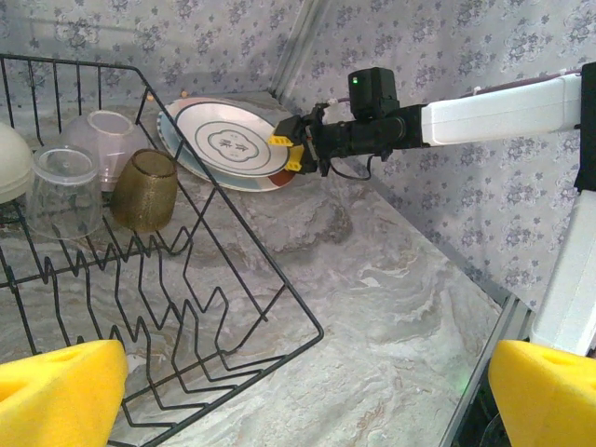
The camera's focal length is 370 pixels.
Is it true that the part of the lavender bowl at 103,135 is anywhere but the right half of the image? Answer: yes
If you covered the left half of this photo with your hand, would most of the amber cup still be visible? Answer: no
